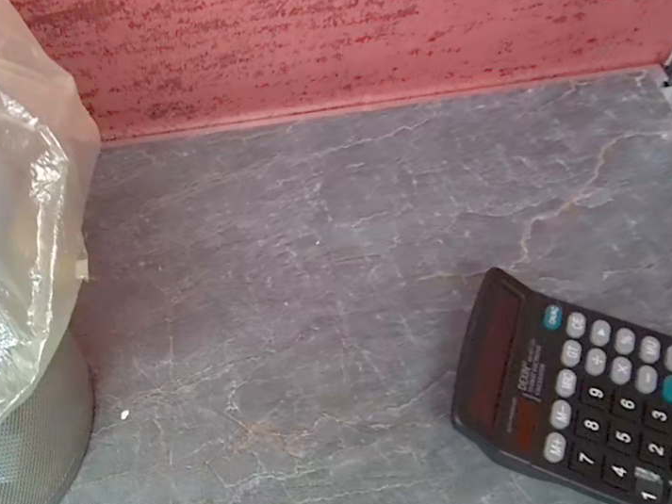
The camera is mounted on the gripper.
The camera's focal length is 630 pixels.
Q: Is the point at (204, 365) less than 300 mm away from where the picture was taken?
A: No
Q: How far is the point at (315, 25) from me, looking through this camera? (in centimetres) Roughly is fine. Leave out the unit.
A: 60
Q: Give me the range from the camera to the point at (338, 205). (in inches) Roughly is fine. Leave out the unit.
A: 23
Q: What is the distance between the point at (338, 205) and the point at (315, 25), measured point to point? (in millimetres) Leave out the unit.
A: 152
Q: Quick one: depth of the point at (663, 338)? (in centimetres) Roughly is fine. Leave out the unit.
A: 49
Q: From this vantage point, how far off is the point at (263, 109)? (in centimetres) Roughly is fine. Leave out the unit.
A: 66
